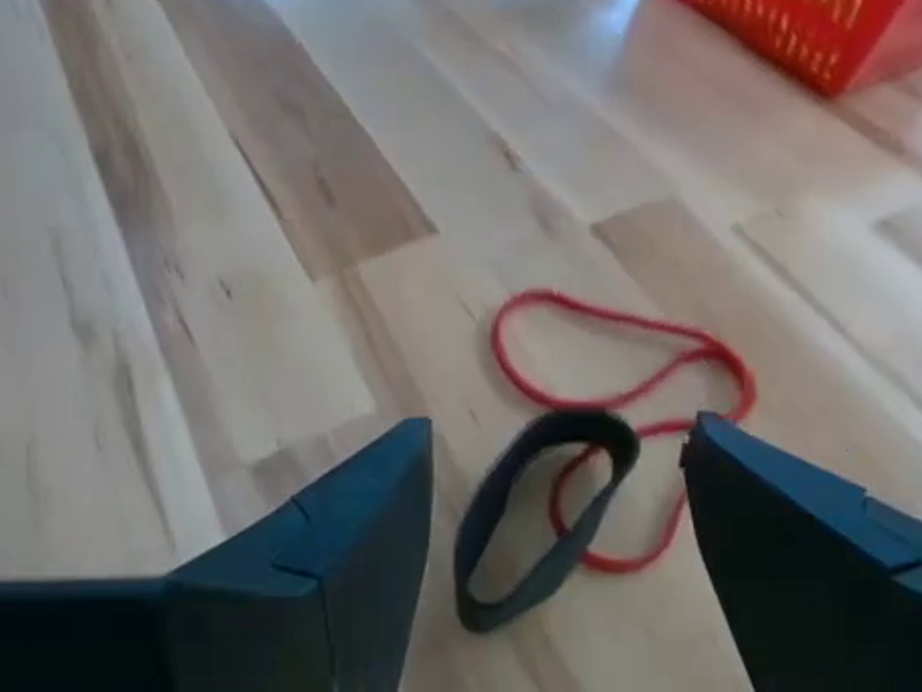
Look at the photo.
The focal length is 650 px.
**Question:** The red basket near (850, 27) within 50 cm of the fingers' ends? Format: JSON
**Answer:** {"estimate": true}

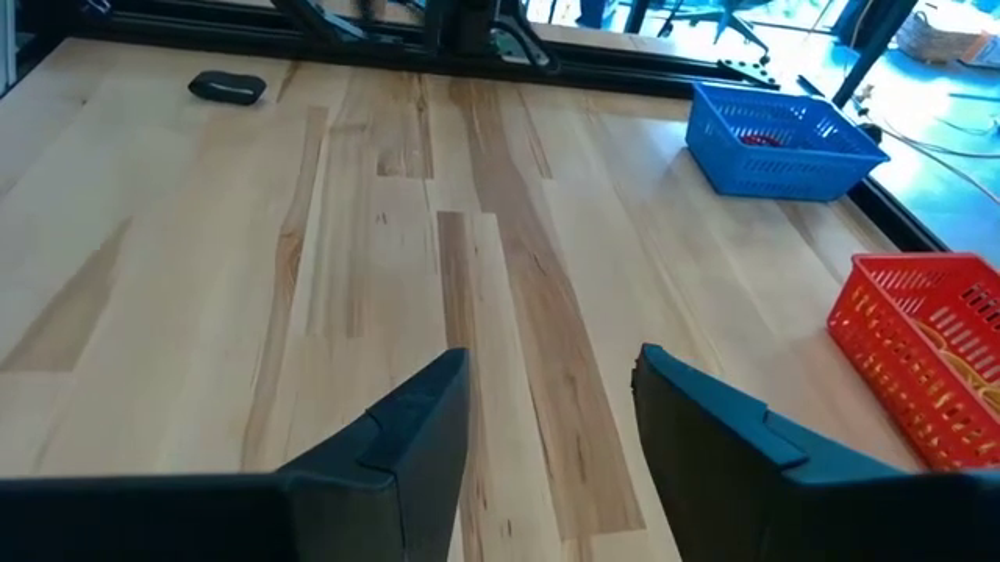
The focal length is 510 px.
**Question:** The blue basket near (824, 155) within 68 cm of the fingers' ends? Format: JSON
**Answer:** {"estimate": true}

